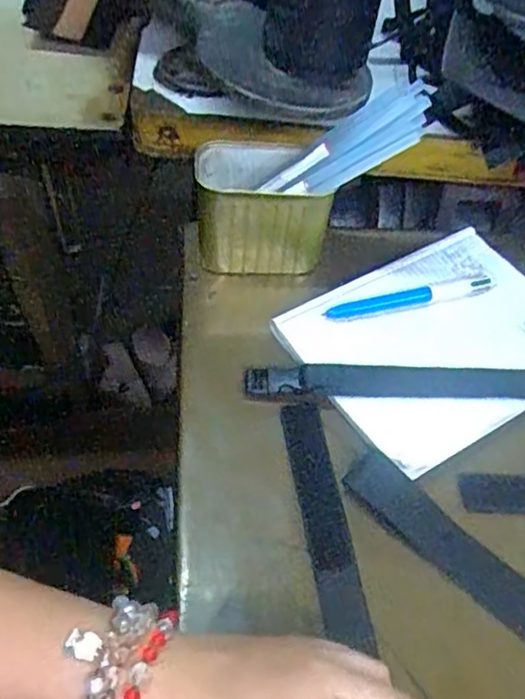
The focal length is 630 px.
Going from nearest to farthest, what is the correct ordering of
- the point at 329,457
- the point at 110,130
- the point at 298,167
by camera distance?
the point at 329,457, the point at 298,167, the point at 110,130

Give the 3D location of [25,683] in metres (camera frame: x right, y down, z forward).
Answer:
(-0.104, 0.146, 0.265)

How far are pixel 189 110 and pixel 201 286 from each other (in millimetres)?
136

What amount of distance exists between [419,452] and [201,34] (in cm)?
33.4

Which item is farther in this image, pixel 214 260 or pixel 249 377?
pixel 214 260

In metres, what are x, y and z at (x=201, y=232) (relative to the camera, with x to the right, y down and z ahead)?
(-0.042, -0.082, 0.446)

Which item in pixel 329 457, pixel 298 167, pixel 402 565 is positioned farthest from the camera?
pixel 298 167

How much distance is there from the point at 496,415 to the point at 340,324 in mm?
122

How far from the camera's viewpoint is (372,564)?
351mm

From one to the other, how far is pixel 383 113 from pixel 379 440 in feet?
0.67

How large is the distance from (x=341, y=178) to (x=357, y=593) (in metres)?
0.26

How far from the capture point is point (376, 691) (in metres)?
0.27

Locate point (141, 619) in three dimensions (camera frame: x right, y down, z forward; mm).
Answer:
(-56, 126, 285)

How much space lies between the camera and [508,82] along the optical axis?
48.2 cm

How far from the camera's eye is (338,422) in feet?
1.31

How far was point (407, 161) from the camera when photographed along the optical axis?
51.3 centimetres

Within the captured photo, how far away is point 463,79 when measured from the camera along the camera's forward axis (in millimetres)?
488

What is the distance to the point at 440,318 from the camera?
0.45 metres

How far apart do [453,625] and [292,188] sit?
0.29 metres

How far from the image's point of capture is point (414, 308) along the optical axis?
0.46 m

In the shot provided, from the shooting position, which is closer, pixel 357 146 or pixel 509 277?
pixel 357 146

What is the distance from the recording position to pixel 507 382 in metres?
0.43

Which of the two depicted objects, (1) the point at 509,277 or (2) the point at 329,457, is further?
(1) the point at 509,277
